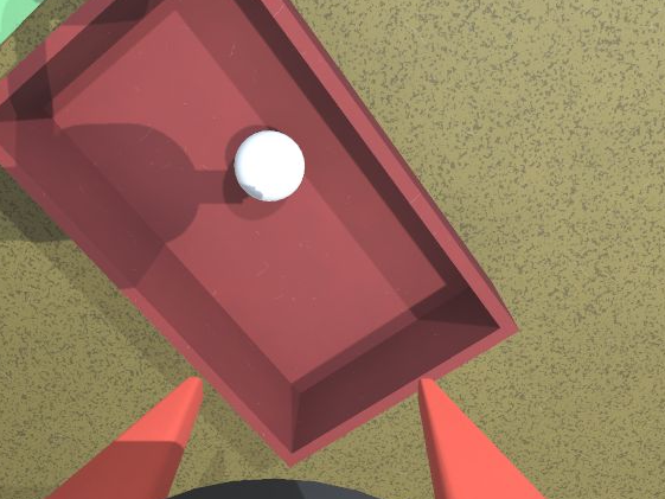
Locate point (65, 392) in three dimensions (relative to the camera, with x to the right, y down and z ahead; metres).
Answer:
(-0.192, 0.103, 0.410)

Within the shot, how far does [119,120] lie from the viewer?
0.335 metres

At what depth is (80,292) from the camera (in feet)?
1.248

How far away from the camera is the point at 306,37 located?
25.8 centimetres

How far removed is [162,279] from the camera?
0.336 m

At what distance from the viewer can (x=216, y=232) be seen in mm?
359

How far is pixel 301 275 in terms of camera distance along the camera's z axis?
368mm

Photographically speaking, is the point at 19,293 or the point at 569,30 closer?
the point at 569,30

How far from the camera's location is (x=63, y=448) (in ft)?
1.404

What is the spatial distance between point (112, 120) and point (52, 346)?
169 mm

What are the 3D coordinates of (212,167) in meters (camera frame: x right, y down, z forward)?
(-0.073, -0.050, 0.344)

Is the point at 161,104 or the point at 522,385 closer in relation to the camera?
the point at 161,104

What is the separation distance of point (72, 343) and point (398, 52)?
0.290 m

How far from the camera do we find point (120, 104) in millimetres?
332

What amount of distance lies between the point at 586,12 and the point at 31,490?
508 millimetres

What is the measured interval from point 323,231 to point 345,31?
0.119m

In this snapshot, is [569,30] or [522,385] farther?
[522,385]

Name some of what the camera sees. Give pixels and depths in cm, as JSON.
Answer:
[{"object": "bin", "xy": [218, 258], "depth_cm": 36.5}, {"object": "ball", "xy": [269, 166], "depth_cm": 30.3}]
